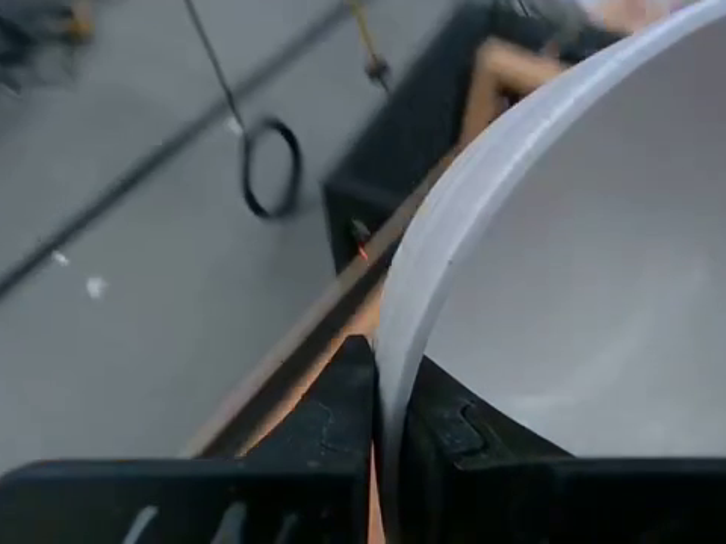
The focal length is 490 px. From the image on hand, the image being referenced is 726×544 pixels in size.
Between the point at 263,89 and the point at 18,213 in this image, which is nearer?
the point at 18,213

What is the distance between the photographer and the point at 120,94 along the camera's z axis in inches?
69.67

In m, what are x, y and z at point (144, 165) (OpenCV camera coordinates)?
(-0.730, -0.355, 1.589)

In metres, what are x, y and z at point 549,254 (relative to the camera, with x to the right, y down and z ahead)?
(0.047, -0.004, 0.126)

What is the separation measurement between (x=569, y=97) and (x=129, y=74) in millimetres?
2106

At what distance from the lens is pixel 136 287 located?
4.464 feet

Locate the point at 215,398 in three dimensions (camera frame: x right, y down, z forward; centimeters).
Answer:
(-36.9, 31.5, 119.7)

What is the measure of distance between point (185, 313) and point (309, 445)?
1.35 metres

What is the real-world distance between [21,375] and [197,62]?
1.27m

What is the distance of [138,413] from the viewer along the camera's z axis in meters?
1.18

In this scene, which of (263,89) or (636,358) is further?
(263,89)

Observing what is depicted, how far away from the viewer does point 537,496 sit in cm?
4.0

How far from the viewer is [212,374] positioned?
1.23m

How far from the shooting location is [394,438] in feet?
0.25

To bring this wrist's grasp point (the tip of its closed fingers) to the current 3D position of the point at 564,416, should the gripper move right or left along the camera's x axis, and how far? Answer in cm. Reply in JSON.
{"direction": "right", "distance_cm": 5.1}

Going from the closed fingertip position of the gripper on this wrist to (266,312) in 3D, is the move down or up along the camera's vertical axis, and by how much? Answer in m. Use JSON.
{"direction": "down", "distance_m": 0.088}

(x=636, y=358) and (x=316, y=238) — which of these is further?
(x=316, y=238)

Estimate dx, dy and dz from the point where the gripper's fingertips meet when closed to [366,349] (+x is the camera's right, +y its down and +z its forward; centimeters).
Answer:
(-0.3, -0.5, -1.4)

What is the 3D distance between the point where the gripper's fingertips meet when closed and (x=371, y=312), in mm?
268

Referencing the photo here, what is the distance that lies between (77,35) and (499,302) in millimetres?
2396

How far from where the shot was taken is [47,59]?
187.7 cm

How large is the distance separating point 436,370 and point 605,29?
59.5cm

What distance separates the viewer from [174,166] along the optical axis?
1586mm

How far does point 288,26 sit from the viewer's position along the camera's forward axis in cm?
193.3

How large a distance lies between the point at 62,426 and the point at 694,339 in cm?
137.7

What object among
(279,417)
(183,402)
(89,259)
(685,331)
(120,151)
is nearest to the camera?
(685,331)

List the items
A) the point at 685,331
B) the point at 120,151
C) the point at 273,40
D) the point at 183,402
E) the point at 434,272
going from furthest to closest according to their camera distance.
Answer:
1. the point at 273,40
2. the point at 120,151
3. the point at 183,402
4. the point at 685,331
5. the point at 434,272
